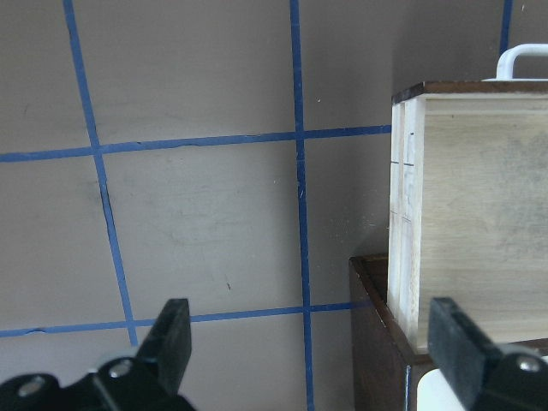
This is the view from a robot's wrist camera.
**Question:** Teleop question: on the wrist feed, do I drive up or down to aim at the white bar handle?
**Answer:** up

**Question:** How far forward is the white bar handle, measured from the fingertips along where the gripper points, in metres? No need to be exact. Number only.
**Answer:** 0.21

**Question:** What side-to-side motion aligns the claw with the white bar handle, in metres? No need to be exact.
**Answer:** 0.19 right

